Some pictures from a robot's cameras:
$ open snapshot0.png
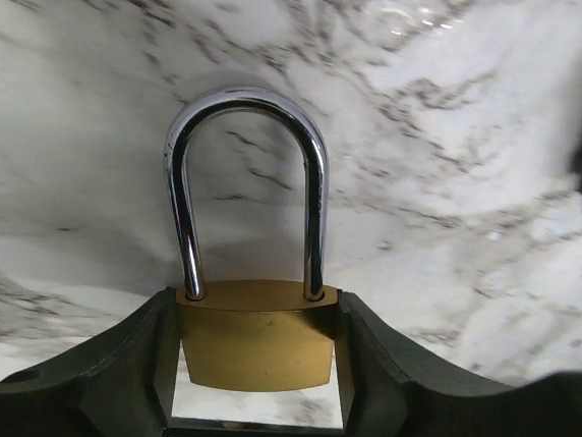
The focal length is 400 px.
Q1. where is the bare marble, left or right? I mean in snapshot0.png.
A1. Right.

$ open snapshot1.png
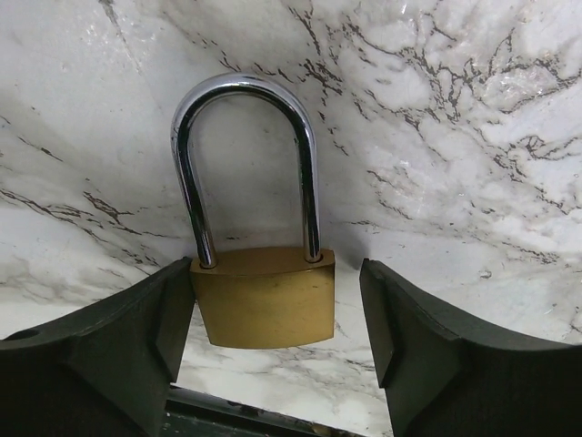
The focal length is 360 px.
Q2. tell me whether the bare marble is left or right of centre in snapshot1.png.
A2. Right.

